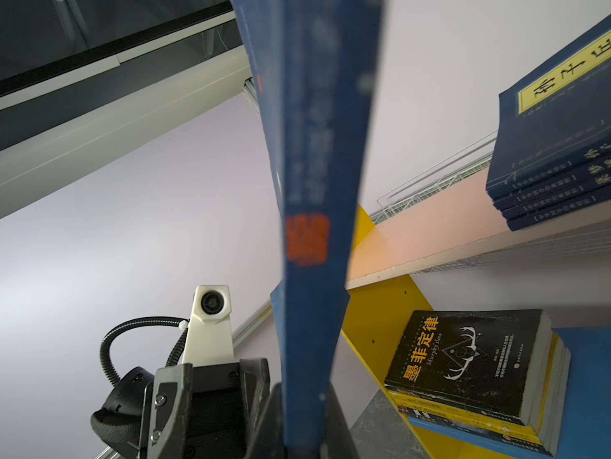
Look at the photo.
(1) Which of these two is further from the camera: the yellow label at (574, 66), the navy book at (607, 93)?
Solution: the yellow label
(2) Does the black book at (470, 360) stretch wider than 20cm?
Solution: no
